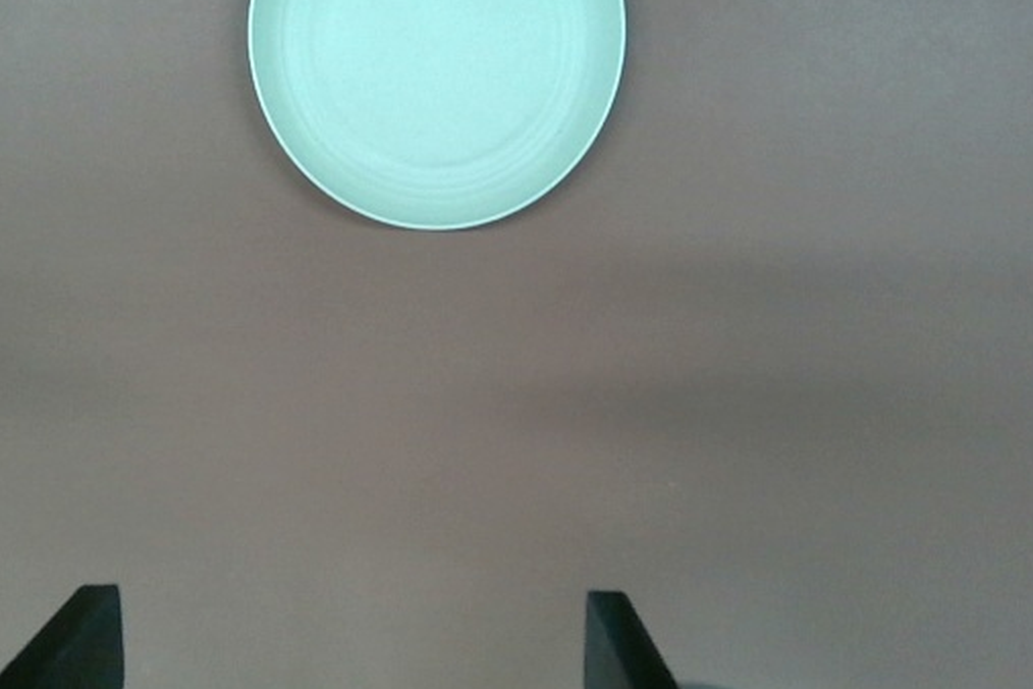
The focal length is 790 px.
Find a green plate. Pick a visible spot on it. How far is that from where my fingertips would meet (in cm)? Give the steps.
Where the fingertips would meet: pixel (360, 608), depth: about 16.4 cm
Green plate: pixel (437, 29), depth: about 48.7 cm
Forward = object depth - fingertip depth = 48.7 - 16.4 = 32.3 cm
Right of the fingertips: about 2.6 cm
Down from the fingertips: about -24.0 cm
Distance = sqrt(forward^2 + right^2 + down^2) = sqrt(32.3^2 + 2.6^2 + (-24.0)^2) = 40.3 cm
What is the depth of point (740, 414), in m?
0.57
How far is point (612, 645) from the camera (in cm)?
12.7
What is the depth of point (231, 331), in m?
0.55
